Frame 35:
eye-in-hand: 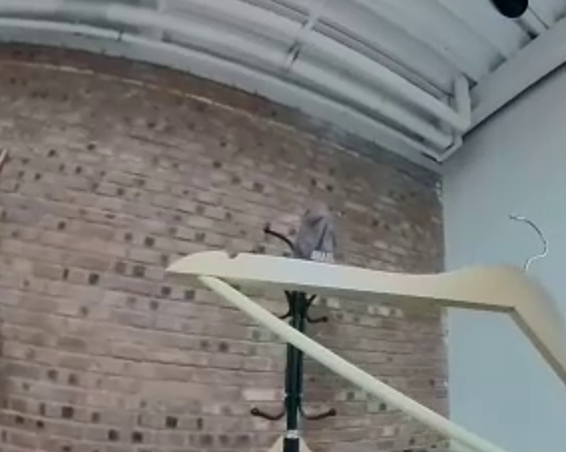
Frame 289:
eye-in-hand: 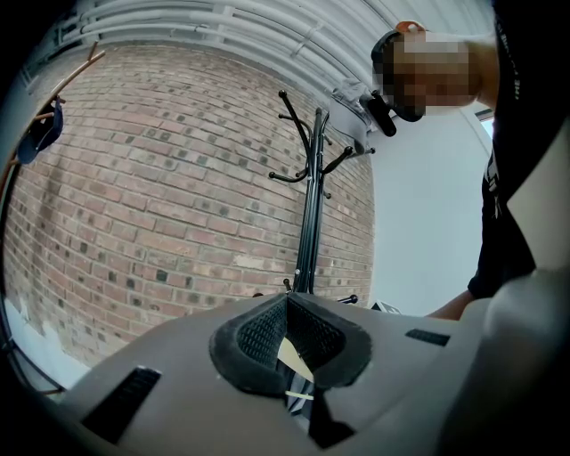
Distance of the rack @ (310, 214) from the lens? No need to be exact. approximately 0.3 m
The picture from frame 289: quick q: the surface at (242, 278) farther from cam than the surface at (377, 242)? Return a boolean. false
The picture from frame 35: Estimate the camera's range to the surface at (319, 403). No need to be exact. approximately 1.1 m
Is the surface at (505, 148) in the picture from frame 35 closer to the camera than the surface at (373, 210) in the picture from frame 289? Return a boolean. false
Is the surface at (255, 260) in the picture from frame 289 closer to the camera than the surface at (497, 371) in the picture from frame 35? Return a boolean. true
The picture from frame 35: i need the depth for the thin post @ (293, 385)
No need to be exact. approximately 0.9 m
